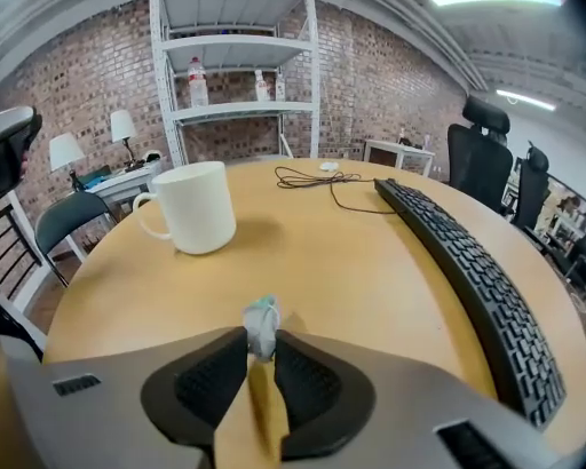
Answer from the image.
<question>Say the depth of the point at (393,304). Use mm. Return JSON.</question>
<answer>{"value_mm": 135}</answer>
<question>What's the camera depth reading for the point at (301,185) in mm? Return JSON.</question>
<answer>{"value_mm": 373}</answer>
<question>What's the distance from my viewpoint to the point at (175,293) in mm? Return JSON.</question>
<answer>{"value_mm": 133}</answer>
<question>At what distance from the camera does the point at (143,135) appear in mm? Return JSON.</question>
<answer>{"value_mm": 1031}</answer>
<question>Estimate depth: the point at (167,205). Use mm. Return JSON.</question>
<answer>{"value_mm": 143}</answer>
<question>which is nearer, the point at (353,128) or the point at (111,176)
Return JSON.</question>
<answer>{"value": "point at (111,176)"}</answer>
